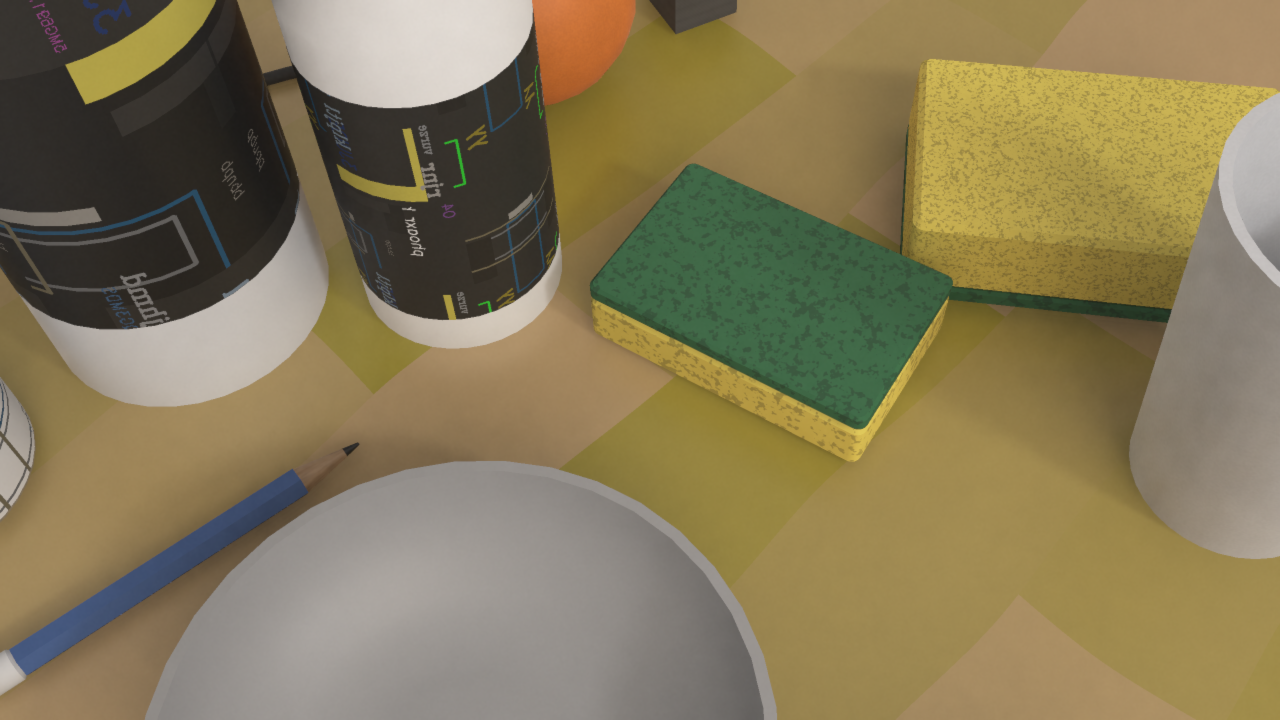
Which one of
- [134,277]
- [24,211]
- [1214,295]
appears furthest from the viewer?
[134,277]

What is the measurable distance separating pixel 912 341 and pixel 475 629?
147 mm

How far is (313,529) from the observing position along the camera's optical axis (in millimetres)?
330

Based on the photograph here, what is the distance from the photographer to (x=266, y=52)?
48.4cm

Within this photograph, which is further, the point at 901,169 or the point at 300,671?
the point at 901,169

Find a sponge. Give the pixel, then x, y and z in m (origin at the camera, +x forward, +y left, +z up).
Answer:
(1062, 183), at (0.391, -0.128, 0.053)

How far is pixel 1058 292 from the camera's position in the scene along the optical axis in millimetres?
398

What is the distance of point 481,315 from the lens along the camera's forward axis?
0.39 metres

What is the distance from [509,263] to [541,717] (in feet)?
0.43

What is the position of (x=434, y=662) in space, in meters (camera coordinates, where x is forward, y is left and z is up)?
(0.341, 0.054, -0.080)

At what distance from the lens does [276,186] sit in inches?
14.44

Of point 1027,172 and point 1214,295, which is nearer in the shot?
point 1214,295

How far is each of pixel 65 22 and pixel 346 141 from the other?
0.246 ft

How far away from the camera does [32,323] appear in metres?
0.41

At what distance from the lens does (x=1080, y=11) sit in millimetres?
485

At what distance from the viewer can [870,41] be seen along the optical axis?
1.571ft

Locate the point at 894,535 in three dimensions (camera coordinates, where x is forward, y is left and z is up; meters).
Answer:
(0.363, -0.071, -0.049)

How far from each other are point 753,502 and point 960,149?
0.421 feet
